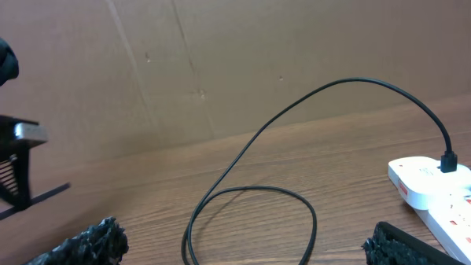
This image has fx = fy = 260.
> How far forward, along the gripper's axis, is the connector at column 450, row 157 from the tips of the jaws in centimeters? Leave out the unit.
16.5
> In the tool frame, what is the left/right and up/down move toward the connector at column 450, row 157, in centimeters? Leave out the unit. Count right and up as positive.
[+21.1, -5.6]
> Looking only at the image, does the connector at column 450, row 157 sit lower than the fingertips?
no
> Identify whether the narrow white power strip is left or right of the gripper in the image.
right
